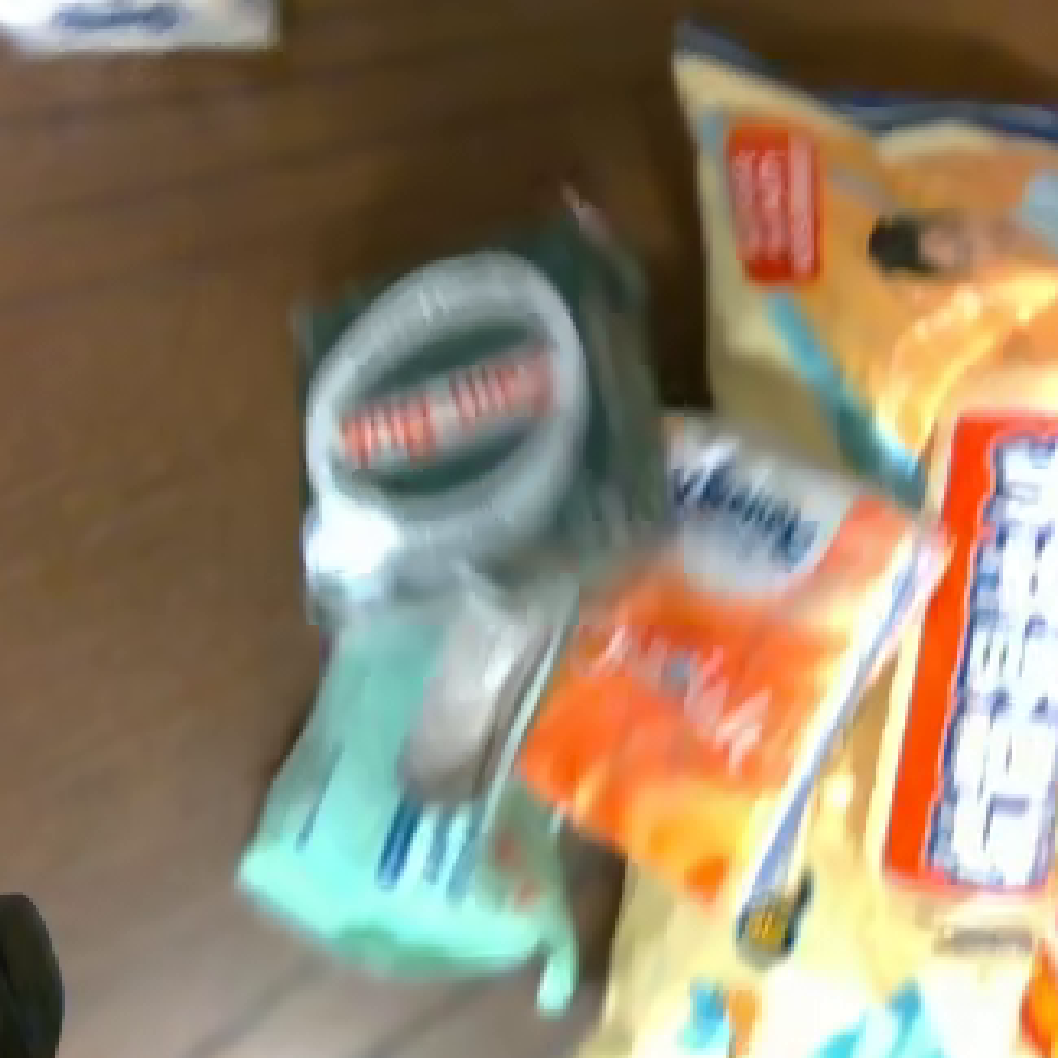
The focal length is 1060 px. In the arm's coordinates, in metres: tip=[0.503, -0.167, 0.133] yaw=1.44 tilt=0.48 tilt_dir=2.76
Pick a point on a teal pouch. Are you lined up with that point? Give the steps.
Teal pouch: pixel (392, 831)
Going straight down, the gripper lands at: (503, 787)
Offset right in the picture ~ -0.020 m
Offset up in the picture ~ -0.008 m
Picture right, in the arm's axes = (cos(yaw), sin(yaw)) = (cos(1.44), sin(1.44)) = (0.130, 0.991)
Picture up, in the arm's axes = (-sin(yaw), cos(yaw)) = (-0.991, 0.130)
Move = offset right * picture right + offset up * picture up = -0.020 * (0.130, 0.991) + (-0.008) * (-0.991, 0.130) = (0.005, -0.021) m
New position = tip + move = (0.503, -0.167) + (0.005, -0.021) = (0.508, -0.188) m
Distance to move = sqrt(0.005**2 + (-0.021)**2) = 0.022 m
Lined up (within 0.02 m)? 0.022 >= 0.02, so no
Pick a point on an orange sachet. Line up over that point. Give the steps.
Orange sachet: pixel (711, 668)
Going straight down, the gripper lands at: (503, 787)
Offset right in the picture ~ 0.032 m
Offset up in the picture ~ 0.023 m
Picture right, in the arm's axes = (cos(yaw), sin(yaw)) = (cos(1.44), sin(1.44)) = (0.130, 0.991)
Picture up, in the arm's axes = (-sin(yaw), cos(yaw)) = (-0.991, 0.130)
Move = offset right * picture right + offset up * picture up = 0.032 * (0.130, 0.991) + 0.023 * (-0.991, 0.130) = (-0.019, 0.035) m
New position = tip + move = (0.503, -0.167) + (-0.019, 0.035) = (0.484, -0.132) m
Distance to move = sqrt((-0.019)**2 + 0.035**2) = 0.040 m
Lined up already (within 0.02 m)? 0.040 >= 0.02, so no
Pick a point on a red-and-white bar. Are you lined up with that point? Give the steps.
Red-and-white bar: pixel (1010, 652)
Going straight down, the gripper lands at: (503, 787)
Offset right in the picture ~ 0.082 m
Offset up in the picture ~ 0.027 m
Picture right, in the arm's axes = (cos(yaw), sin(yaw)) = (cos(1.44), sin(1.44)) = (0.130, 0.991)
Picture up, in the arm's axes = (-sin(yaw), cos(yaw)) = (-0.991, 0.130)
Move = offset right * picture right + offset up * picture up = 0.082 * (0.130, 0.991) + 0.027 * (-0.991, 0.130) = (-0.016, 0.085) m
New position = tip + move = (0.503, -0.167) + (-0.016, 0.085) = (0.487, -0.082) m
Distance to move = sqrt((-0.016)**2 + 0.085**2) = 0.086 m
Lined up (within 0.02 m)? 0.086 >= 0.02, so no
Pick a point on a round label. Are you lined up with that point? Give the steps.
Round label: pixel (467, 408)
Going straight down, the gripper lands at: (503, 787)
Offset right in the picture ~ -0.007 m
Offset up in the picture ~ 0.068 m
Picture right, in the arm's axes = (cos(yaw), sin(yaw)) = (cos(1.44), sin(1.44)) = (0.130, 0.991)
Picture up, in the arm's axes = (-sin(yaw), cos(yaw)) = (-0.991, 0.130)
Move = offset right * picture right + offset up * picture up = -0.007 * (0.130, 0.991) + 0.068 * (-0.991, 0.130) = (-0.068, 0.002) m
New position = tip + move = (0.503, -0.167) + (-0.068, 0.002) = (0.435, -0.165) m
Distance to move = sqrt((-0.068)**2 + 0.002**2) = 0.068 m
Lined up (within 0.02 m)? 0.068 >= 0.02, so no
